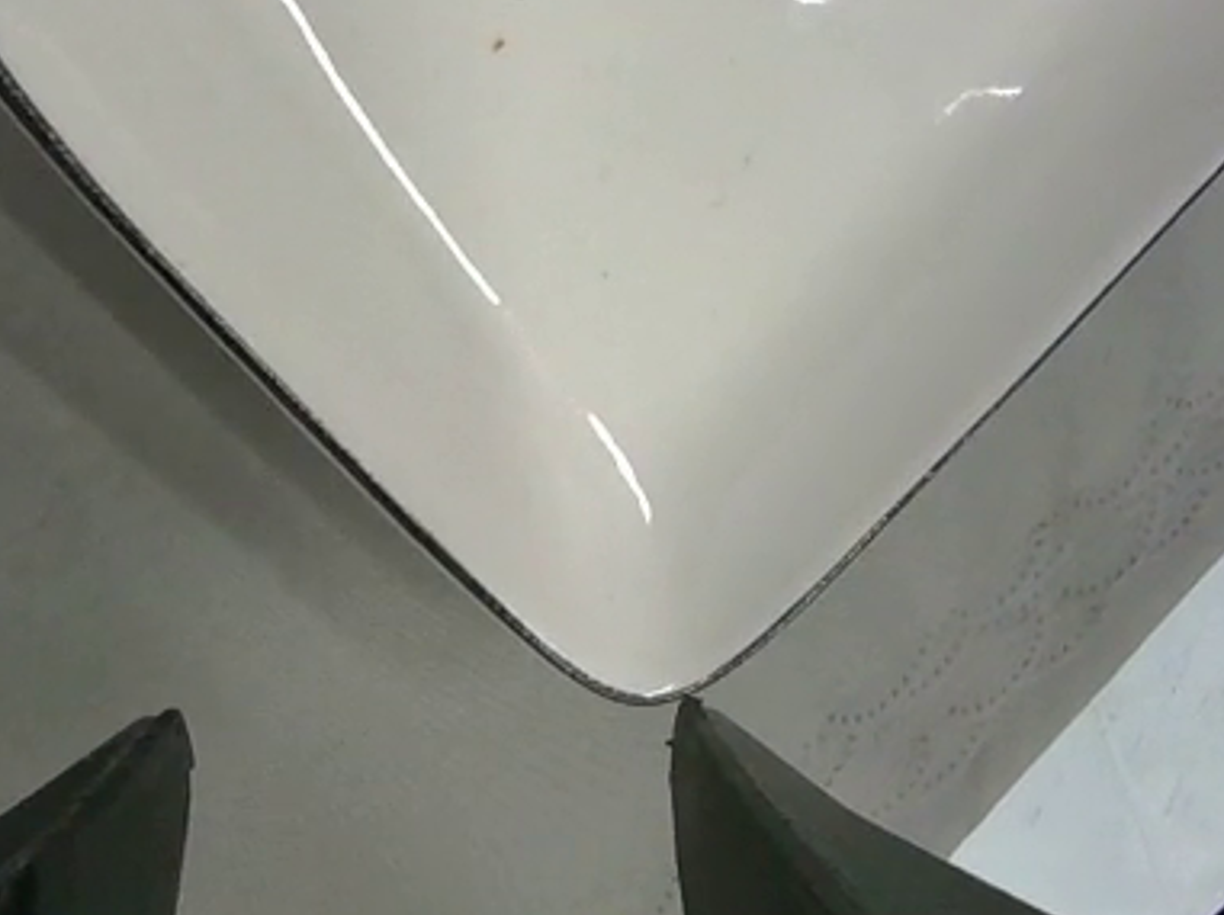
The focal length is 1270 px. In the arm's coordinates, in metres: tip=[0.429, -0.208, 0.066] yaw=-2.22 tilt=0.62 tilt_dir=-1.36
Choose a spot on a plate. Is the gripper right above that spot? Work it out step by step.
Plate: pixel (637, 168)
Spot straight below the gripper: (293, 587)
Error right in the image ≈ 0.049 m
Error up in the image ≈ 0.059 m
Image right, in the arm's axes = (cos(yaw), sin(yaw)) = (cos(-2.22), sin(-2.22)) = (-0.605, -0.797)
Image up, in the arm's axes = (-sin(yaw), cos(yaw)) = (0.797, -0.605)
Move = error right × image right + error up × image up = 0.049 × (-0.605, -0.797) + 0.059 × (0.797, -0.605) = (0.017, -0.075) m
Target = tip + move = (0.429, -0.208) + (0.017, -0.075) = (0.446, -0.283) m
Distance to move = √(0.017² + (-0.075)²) = 0.077 m
Lined up (within 0.02 m)? 0.077 ≥ 0.02, so no
